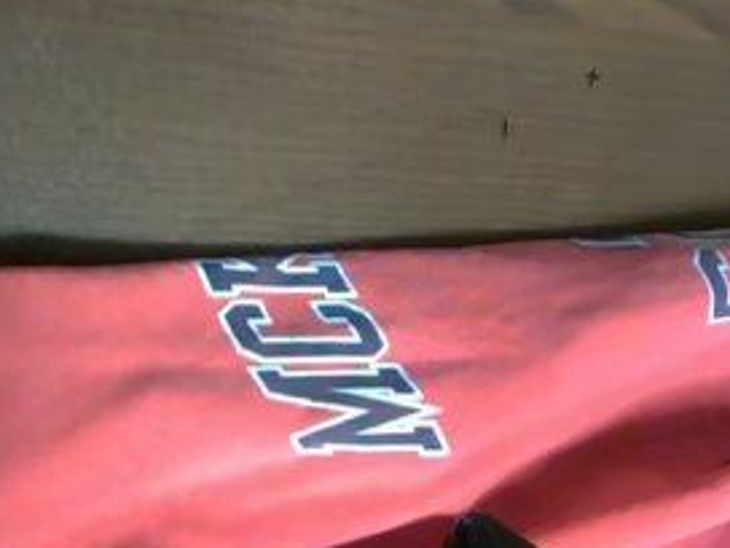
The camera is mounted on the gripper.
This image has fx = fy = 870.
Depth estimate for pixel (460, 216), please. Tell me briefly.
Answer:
The camera is 0.283 meters from pixel (460, 216).
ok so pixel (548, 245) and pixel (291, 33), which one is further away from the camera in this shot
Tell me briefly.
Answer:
Pixel (548, 245) is deeper.
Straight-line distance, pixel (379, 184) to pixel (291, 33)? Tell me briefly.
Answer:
Roughly 0.052 meters.
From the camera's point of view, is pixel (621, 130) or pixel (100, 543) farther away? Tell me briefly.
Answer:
Pixel (621, 130).
